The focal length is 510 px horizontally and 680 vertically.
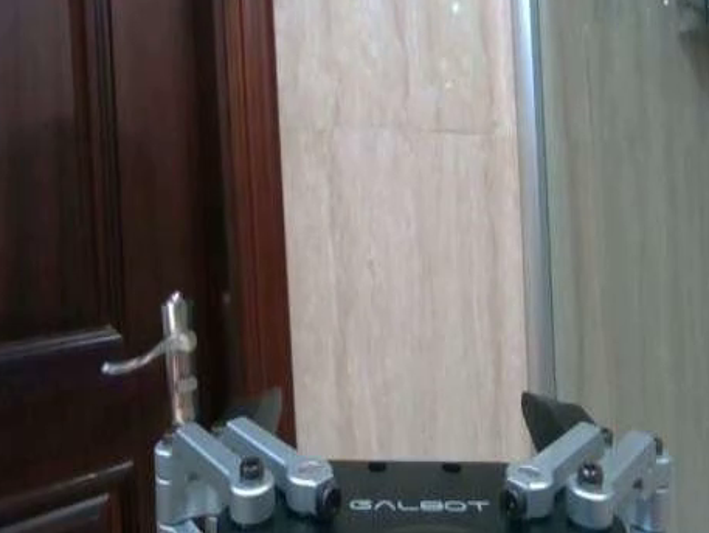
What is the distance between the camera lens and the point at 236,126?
0.665 meters

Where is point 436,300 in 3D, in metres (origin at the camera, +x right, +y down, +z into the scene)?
(0.137, 0.042, 0.840)

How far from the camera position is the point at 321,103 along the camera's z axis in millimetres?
734

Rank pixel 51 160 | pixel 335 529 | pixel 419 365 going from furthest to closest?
1. pixel 419 365
2. pixel 51 160
3. pixel 335 529

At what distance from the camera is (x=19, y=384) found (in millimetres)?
653

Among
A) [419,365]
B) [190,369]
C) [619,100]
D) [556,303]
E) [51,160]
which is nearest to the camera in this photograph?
[51,160]

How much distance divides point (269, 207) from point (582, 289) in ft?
2.197

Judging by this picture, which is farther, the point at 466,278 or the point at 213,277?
the point at 466,278

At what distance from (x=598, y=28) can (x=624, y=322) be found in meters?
0.490

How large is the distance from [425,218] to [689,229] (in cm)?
87.9

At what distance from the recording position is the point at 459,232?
86.3cm

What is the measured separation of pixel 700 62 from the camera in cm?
129.9

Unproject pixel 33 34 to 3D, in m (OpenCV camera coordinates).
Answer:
(-0.409, -0.221, 0.648)

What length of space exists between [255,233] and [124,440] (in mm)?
282

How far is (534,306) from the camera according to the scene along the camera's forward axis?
93.2 centimetres

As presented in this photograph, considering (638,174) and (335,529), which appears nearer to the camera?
(335,529)

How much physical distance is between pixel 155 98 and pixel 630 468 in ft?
2.342

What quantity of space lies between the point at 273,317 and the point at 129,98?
0.993 ft

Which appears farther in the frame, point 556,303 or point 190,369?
point 556,303

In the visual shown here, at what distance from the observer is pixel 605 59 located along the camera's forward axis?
1079 mm

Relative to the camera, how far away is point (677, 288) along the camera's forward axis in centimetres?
122.8

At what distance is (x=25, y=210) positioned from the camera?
2.138ft

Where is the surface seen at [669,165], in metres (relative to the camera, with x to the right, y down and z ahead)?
(0.780, -0.187, 1.201)
